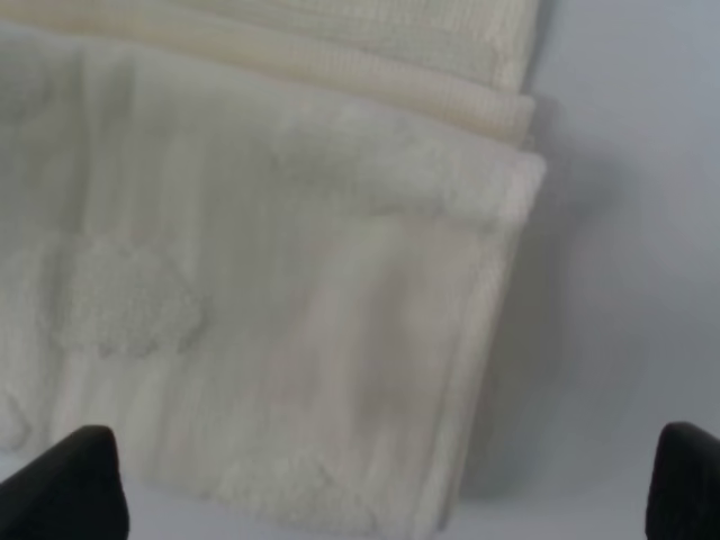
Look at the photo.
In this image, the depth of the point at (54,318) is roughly 185 millimetres.
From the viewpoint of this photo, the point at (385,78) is 163 millimetres away.
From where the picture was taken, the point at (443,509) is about 174 millimetres away.
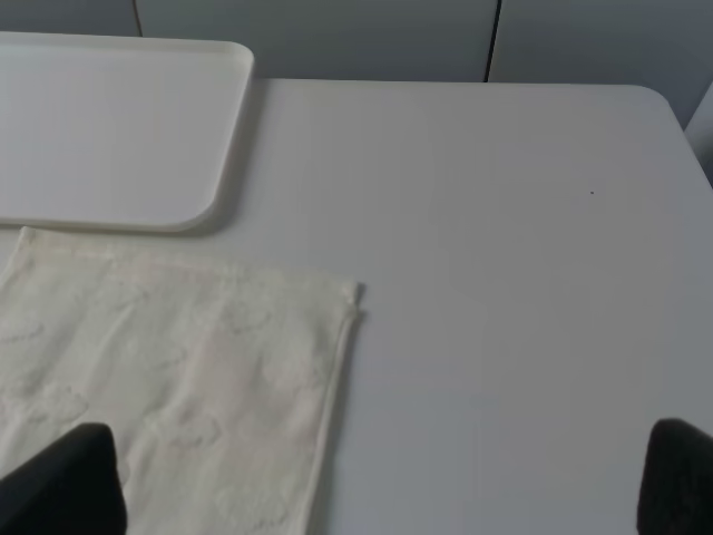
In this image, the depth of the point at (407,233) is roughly 500 millimetres.
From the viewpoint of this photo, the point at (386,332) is 442 millimetres away.
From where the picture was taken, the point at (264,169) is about 538 millimetres away.
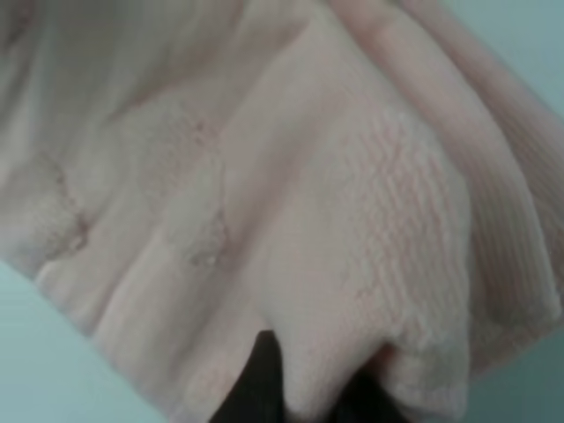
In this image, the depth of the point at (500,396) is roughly 139 millimetres.
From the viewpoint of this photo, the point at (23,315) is 171 millimetres away.
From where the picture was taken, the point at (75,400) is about 175 millimetres away.
